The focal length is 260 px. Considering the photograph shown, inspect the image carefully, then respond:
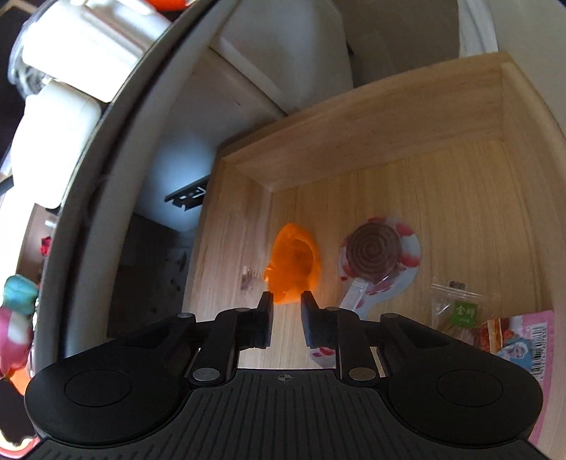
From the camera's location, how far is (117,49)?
7.63 inches

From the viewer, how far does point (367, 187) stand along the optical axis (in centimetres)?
21.7

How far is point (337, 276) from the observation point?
0.206 metres

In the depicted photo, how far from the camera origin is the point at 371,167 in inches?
8.75

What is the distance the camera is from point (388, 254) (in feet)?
0.603

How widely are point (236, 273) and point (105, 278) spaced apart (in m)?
0.163

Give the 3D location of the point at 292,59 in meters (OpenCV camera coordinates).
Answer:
(0.009, -0.189, 0.244)

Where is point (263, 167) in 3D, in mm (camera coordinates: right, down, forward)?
(-21, -66, 260)

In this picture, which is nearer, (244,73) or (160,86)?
(160,86)

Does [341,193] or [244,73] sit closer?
[244,73]

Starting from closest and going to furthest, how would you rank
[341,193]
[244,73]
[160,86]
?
[160,86], [244,73], [341,193]

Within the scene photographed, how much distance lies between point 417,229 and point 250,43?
0.676 ft

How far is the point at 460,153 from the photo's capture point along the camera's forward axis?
172mm

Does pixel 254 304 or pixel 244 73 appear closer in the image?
pixel 244 73

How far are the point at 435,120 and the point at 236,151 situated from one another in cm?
17.6

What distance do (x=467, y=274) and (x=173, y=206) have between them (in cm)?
38.4

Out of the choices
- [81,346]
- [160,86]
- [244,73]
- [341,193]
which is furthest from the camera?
[341,193]

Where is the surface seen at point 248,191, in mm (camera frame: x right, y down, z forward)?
(-36, -43, 271)

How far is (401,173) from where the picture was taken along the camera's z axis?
0.659 feet

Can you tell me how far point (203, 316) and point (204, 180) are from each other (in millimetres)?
181

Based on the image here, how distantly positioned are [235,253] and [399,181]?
0.524 feet

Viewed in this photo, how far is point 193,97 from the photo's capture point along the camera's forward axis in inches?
7.90

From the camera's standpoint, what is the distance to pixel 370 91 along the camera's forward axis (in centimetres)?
16.2
